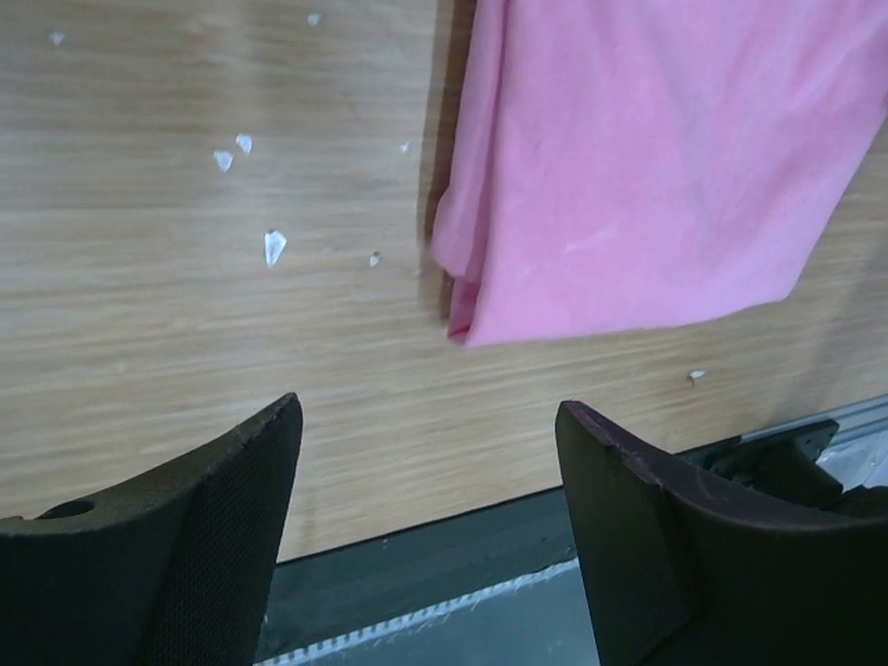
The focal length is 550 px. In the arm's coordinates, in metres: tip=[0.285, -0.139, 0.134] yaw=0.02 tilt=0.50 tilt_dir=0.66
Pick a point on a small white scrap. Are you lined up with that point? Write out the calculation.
Small white scrap: at (275, 242)
Where the gripper would land: (324, 238)
Gap right in the picture ~ -0.021 m
Gap up in the picture ~ 0.002 m
Picture right, in the arm's axes = (cos(yaw), sin(yaw)) = (cos(0.02), sin(0.02)) = (1.000, 0.020)
Picture up, in the arm's axes = (-sin(yaw), cos(yaw)) = (-0.020, 1.000)
Move = gap right * picture right + gap up * picture up = -0.021 * (1.000, 0.020) + 0.002 * (-0.020, 1.000) = (-0.021, 0.002) m
Target = tip + move = (0.285, -0.139) + (-0.021, 0.002) = (0.264, -0.137) m
Length of the move = sqrt((-0.021)**2 + 0.002**2) = 0.021 m
Lined up (within 0.02 m)? 0.021 >= 0.02, so no
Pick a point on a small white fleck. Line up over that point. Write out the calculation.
Small white fleck: at (224, 158)
Where the gripper would land: (324, 238)
Gap right in the picture ~ -0.034 m
Gap up in the picture ~ 0.040 m
Picture right, in the arm's axes = (cos(yaw), sin(yaw)) = (cos(0.02), sin(0.02)) = (1.000, 0.020)
Picture up, in the arm's axes = (-sin(yaw), cos(yaw)) = (-0.020, 1.000)
Move = gap right * picture right + gap up * picture up = -0.034 * (1.000, 0.020) + 0.040 * (-0.020, 1.000) = (-0.035, 0.039) m
Target = tip + move = (0.285, -0.139) + (-0.035, 0.039) = (0.250, -0.100) m
Length of the move = sqrt((-0.035)**2 + 0.039**2) = 0.052 m
Lined up to begin with (within 0.02 m)? 0.052 >= 0.02, so no
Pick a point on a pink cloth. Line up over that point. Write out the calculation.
Pink cloth: at (658, 156)
Where the gripper would land: (324, 238)
Gap right in the picture ~ 0.153 m
Gap up in the picture ~ 0.029 m
Picture right, in the arm's axes = (cos(yaw), sin(yaw)) = (cos(0.02), sin(0.02)) = (1.000, 0.020)
Picture up, in the arm's axes = (-sin(yaw), cos(yaw)) = (-0.020, 1.000)
Move = gap right * picture right + gap up * picture up = 0.153 * (1.000, 0.020) + 0.029 * (-0.020, 1.000) = (0.152, 0.032) m
Target = tip + move = (0.285, -0.139) + (0.152, 0.032) = (0.437, -0.107) m
Length of the move = sqrt(0.152**2 + 0.032**2) = 0.155 m
Lined up to begin with (within 0.02 m)? 0.155 >= 0.02, so no
